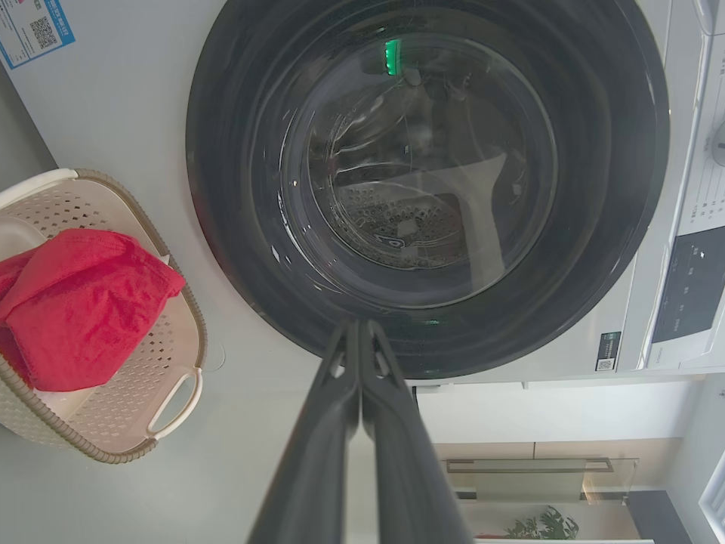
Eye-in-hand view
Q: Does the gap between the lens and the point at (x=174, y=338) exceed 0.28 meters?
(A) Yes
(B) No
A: (A) Yes
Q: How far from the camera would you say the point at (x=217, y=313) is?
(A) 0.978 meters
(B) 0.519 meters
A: (B) 0.519 meters
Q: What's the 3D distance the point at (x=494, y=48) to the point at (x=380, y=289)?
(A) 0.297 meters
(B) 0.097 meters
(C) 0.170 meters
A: (A) 0.297 meters
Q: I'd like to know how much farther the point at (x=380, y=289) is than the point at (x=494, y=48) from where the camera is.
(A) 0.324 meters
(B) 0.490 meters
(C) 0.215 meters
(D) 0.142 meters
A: (D) 0.142 meters
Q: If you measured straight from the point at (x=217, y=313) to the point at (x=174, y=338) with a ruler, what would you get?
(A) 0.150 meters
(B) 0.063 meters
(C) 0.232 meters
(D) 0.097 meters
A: (D) 0.097 meters
